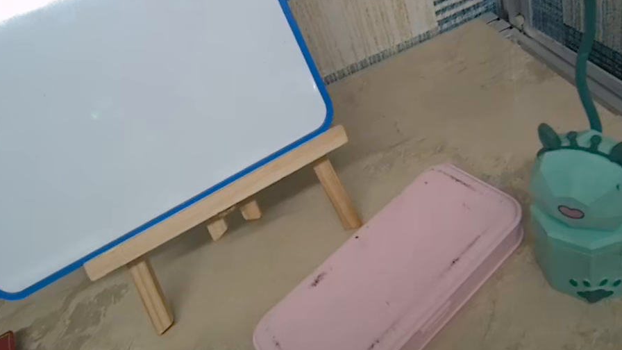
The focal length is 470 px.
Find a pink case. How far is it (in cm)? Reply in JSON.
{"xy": [349, 328], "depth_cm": 30.9}
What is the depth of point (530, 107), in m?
0.454
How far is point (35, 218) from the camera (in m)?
0.362
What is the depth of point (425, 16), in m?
0.632
